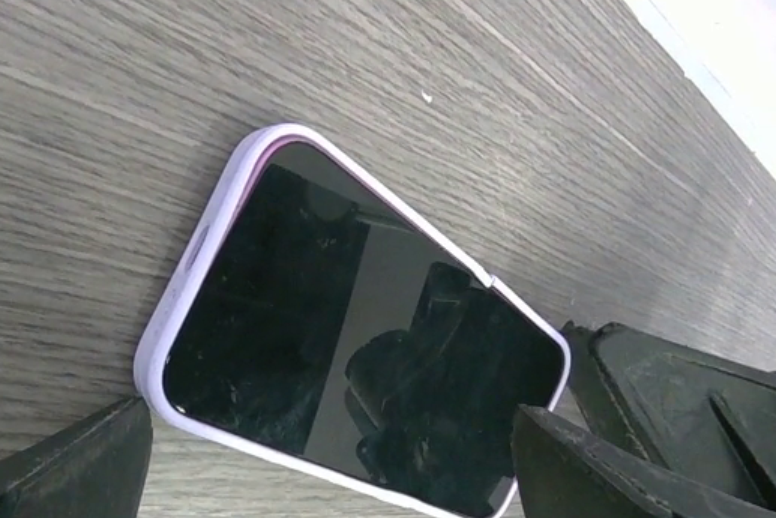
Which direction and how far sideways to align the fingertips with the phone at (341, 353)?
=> 0.4 centimeters right.
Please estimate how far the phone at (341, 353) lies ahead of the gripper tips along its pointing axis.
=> 2.5 centimeters.
